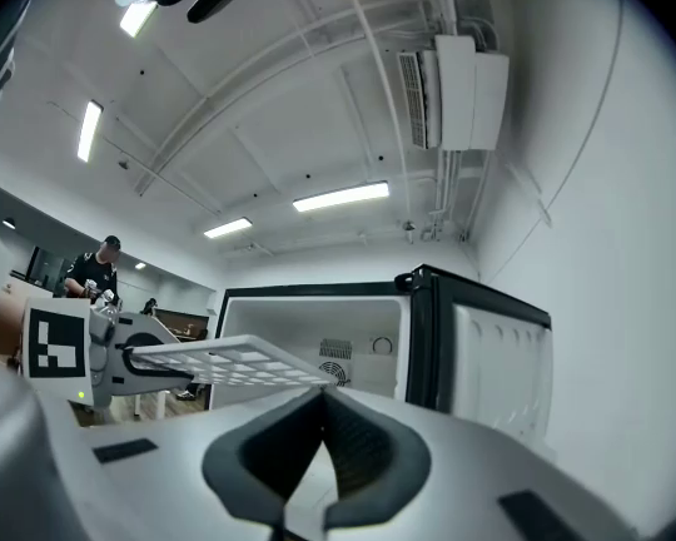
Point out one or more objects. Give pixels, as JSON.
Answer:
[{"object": "shelf", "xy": [237, 357]}]

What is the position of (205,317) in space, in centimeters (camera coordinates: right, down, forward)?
(-379.7, 130.6, 459.2)

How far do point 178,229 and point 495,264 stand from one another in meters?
6.119

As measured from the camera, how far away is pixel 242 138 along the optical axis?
2060 millimetres

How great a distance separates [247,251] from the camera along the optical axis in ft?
14.312

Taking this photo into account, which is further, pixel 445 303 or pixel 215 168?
pixel 215 168

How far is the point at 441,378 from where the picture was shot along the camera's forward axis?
0.157 meters

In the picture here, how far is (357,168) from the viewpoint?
8.292 feet

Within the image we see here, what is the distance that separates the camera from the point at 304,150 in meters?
2.325

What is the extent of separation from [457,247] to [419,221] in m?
0.831

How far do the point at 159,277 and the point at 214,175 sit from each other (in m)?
3.521

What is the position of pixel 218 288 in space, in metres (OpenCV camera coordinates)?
(-3.265, 0.457, 4.574)

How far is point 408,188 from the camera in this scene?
2300 mm

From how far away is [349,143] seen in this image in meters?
2.198

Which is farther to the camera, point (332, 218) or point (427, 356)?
point (332, 218)

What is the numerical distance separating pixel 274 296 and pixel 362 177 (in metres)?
2.763

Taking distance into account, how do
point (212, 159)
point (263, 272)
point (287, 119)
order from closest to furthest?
point (287, 119) → point (212, 159) → point (263, 272)

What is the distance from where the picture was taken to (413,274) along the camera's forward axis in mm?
218
